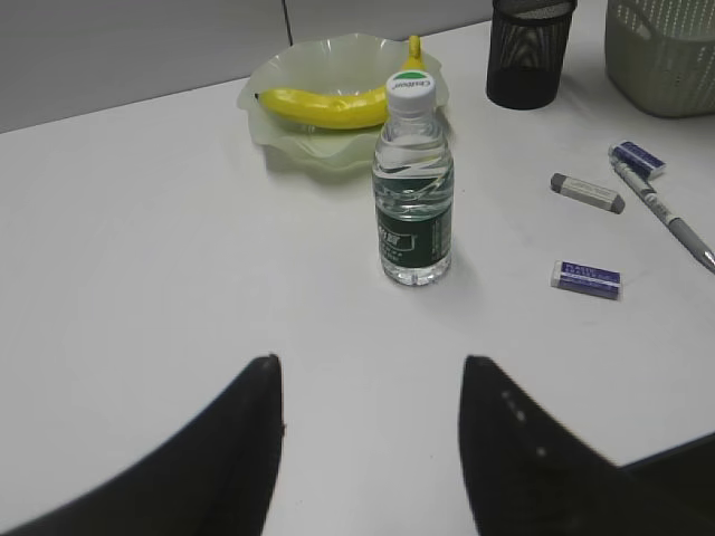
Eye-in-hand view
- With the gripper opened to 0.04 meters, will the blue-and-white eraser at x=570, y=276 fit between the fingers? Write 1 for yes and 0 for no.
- 1
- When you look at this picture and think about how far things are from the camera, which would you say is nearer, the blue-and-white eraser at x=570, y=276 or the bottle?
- The bottle.
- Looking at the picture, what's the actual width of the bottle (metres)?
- 0.053 meters.
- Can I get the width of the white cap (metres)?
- 0.029 meters.
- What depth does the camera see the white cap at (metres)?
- 0.328 meters.
